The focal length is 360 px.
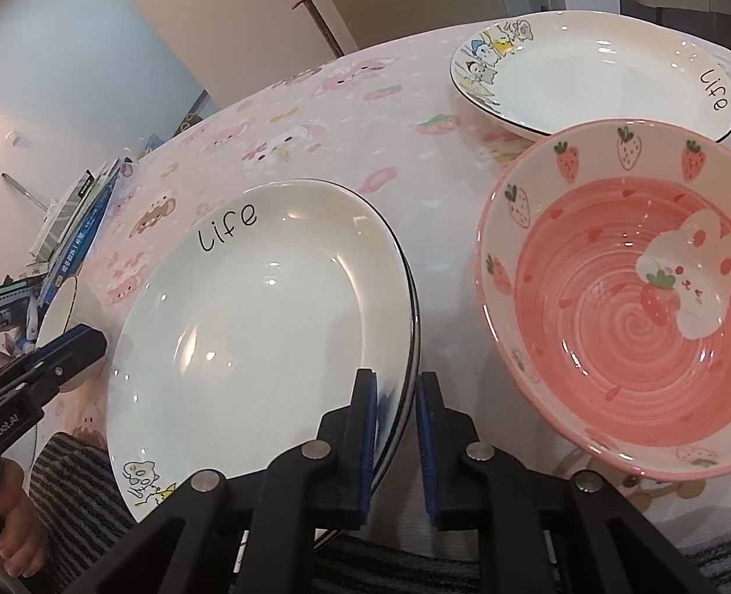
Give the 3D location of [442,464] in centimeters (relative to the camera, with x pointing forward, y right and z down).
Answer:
(7.5, 1.7, 3.9)

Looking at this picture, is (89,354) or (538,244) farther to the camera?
(89,354)

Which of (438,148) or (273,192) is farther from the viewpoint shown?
(438,148)

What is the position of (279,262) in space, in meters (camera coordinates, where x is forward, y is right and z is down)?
(0.200, -0.049, -0.019)

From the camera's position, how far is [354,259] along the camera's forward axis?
0.170 m

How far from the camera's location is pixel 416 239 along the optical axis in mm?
188

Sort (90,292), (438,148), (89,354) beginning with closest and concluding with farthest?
1. (89,354)
2. (438,148)
3. (90,292)

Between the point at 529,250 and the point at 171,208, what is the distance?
0.371 m

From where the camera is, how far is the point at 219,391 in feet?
0.607

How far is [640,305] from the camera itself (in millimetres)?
114

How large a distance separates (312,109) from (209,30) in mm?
1613

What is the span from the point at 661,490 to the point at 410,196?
198 millimetres

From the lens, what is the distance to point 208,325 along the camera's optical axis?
0.208 meters

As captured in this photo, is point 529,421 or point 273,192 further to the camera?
point 273,192

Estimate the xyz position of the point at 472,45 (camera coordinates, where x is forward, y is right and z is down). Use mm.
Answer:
(219, 79, -194)

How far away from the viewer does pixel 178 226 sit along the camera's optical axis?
12.67 inches

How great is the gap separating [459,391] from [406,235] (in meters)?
0.090

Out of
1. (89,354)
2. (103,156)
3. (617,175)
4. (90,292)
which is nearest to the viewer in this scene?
(617,175)

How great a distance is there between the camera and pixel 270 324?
0.189 m

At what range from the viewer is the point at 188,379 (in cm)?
19.7

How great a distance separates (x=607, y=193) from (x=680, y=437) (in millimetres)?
97

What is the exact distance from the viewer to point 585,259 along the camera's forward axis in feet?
0.420

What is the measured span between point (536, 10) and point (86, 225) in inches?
69.67
